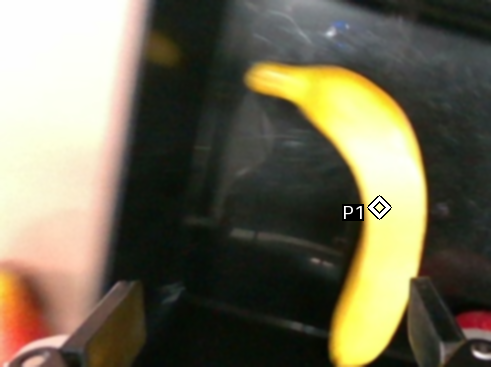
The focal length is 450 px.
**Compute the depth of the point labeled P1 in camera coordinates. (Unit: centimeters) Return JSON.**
{"result_cm": 23.0}

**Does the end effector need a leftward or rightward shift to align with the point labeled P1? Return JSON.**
{"result": "right"}

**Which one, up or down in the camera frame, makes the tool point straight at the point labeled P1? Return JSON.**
{"result": "up"}

